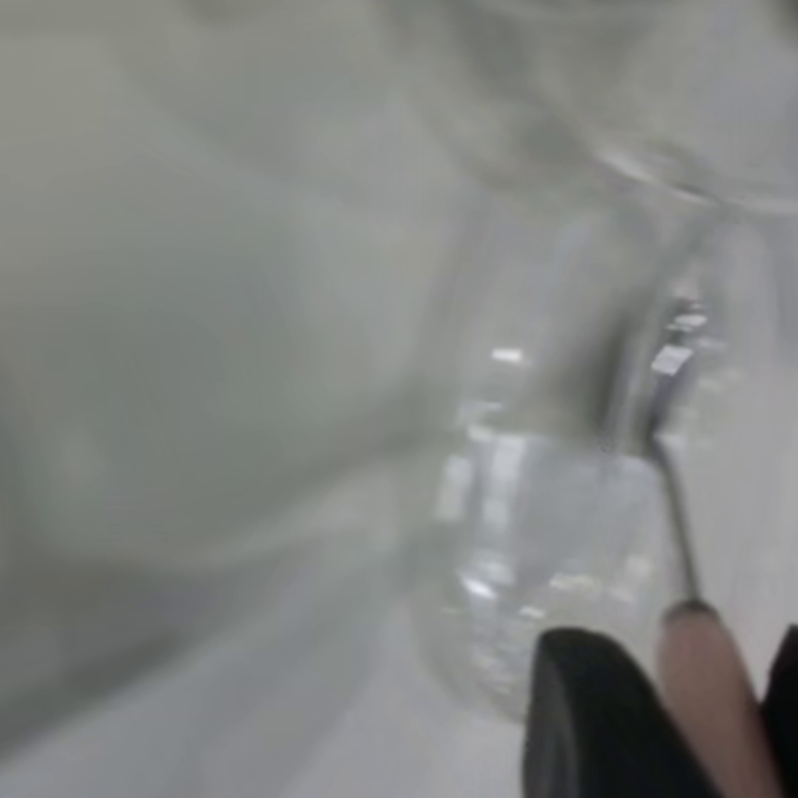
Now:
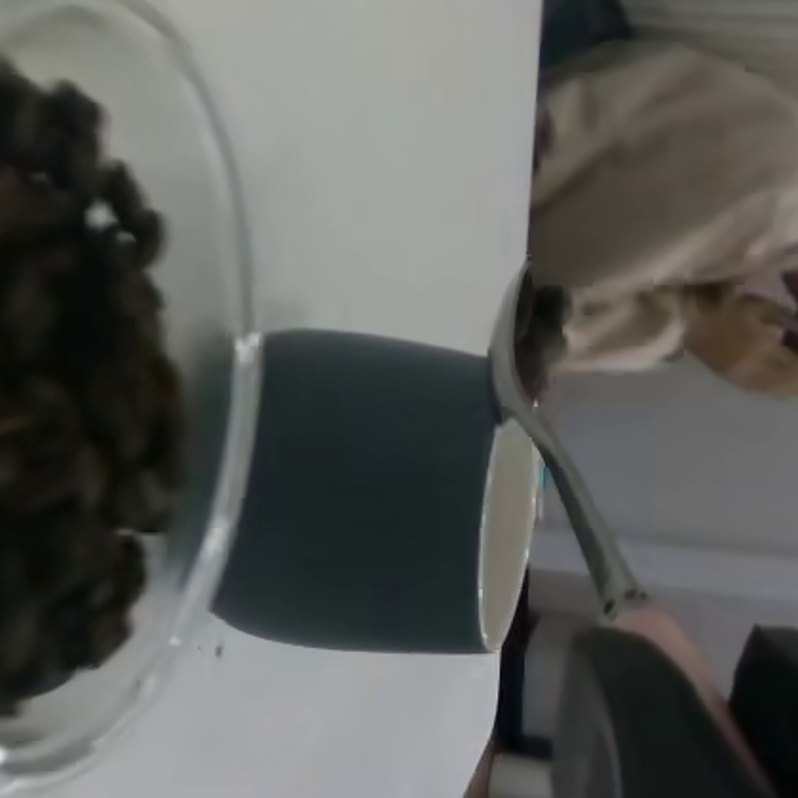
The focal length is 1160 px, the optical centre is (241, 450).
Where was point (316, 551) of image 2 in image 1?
out of view
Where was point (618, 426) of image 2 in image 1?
out of view
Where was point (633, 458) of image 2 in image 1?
out of view
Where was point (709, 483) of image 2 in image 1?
out of view
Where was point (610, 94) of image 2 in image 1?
out of view
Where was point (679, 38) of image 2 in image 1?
out of view
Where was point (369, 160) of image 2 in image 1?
out of view
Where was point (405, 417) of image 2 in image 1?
out of view
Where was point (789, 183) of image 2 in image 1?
out of view
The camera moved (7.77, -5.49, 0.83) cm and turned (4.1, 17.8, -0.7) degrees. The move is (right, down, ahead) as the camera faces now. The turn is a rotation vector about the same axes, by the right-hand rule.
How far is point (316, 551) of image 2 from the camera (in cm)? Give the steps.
Match in image 1: out of view, so can't triangulate
Estimated depth ≈ 30.0 cm
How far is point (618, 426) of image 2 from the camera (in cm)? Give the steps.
Match in image 1: out of view, so can't triangulate
Estimated depth ≈ 164.0 cm
